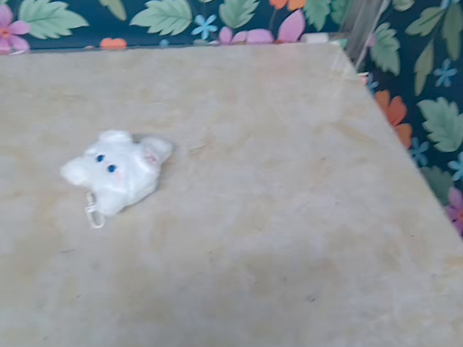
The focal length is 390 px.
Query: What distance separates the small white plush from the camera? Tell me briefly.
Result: Maybe 13.2 in.
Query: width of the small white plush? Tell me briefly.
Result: About 3.6 in.
